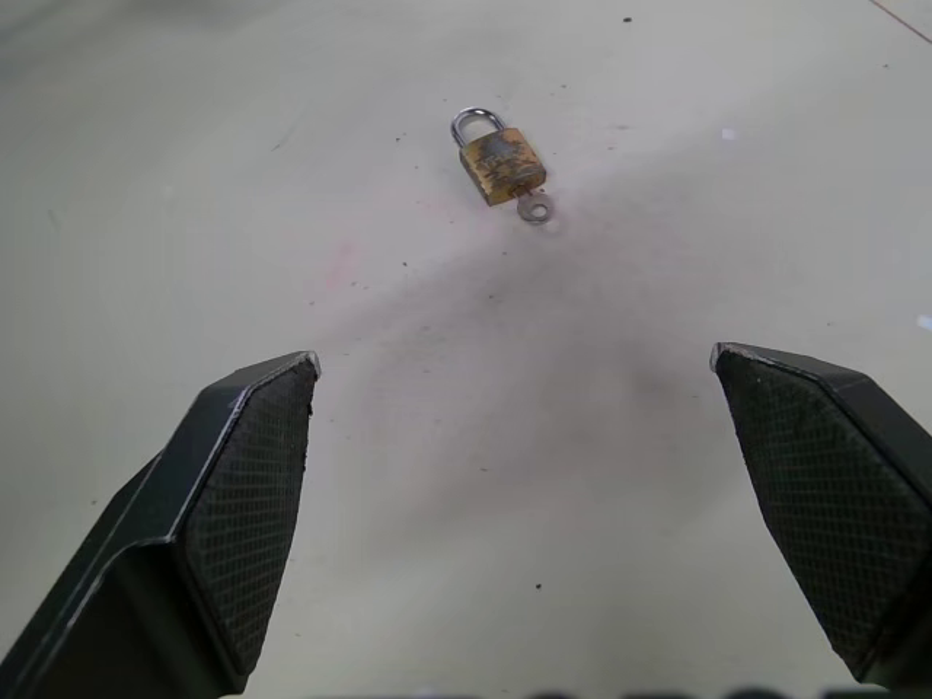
How far is the silver shackle at (474, 112) from me, looking through this camera?
Around 22.6 centimetres.
Width of the brass padlock at (500, 160) please.
roughly 2.4 centimetres
